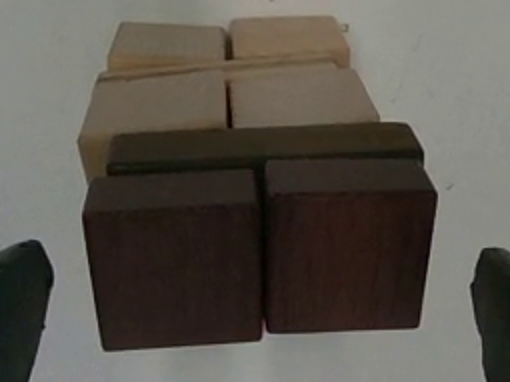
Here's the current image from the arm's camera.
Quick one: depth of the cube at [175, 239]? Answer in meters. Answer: approximately 0.135 meters
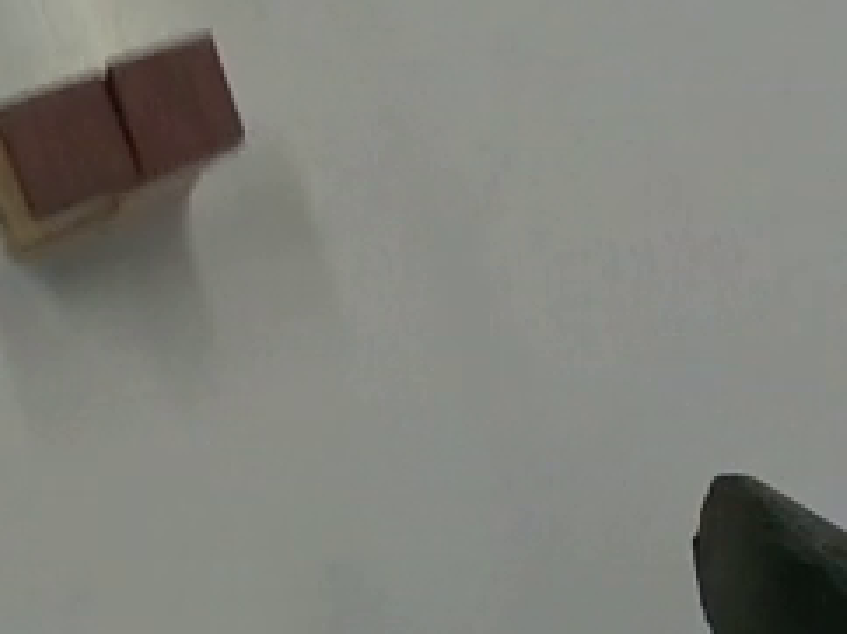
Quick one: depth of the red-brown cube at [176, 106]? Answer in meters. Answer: approximately 0.359 meters
